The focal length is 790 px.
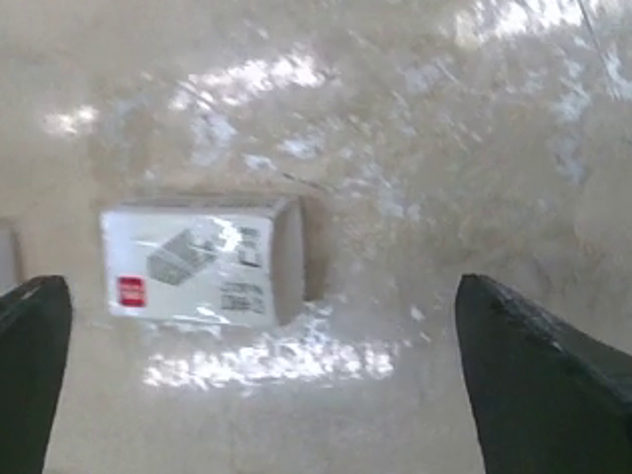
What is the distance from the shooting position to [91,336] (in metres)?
0.248

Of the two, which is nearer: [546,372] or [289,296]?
[546,372]

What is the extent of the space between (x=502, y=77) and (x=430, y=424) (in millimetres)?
91

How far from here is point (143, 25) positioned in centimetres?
22.3

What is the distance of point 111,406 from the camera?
25.0 centimetres

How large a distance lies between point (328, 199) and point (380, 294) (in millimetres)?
28

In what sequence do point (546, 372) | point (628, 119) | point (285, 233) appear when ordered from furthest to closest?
point (285, 233) > point (628, 119) > point (546, 372)

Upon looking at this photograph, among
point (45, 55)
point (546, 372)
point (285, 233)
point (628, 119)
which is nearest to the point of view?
point (546, 372)

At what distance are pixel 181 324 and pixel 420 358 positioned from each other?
0.236 feet

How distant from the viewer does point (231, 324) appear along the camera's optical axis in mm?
210

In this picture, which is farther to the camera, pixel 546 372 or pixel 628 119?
pixel 628 119

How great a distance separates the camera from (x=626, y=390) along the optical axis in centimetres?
9.2

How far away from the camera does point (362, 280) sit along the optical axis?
212 millimetres

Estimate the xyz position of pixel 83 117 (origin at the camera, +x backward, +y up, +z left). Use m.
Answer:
(-0.236, 0.036, 0.071)

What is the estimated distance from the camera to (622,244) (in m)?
0.187

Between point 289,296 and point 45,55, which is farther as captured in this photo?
point 45,55

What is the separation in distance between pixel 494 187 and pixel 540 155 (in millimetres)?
13

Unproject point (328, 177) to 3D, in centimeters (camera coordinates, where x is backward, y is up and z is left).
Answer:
(-21.1, 1.6, -0.3)

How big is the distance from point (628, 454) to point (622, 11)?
0.126 meters

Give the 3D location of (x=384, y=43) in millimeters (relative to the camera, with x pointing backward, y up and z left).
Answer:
(-199, 49, -17)

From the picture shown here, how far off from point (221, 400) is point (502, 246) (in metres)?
0.094

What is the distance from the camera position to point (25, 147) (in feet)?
0.806

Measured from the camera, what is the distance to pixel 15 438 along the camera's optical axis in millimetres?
115
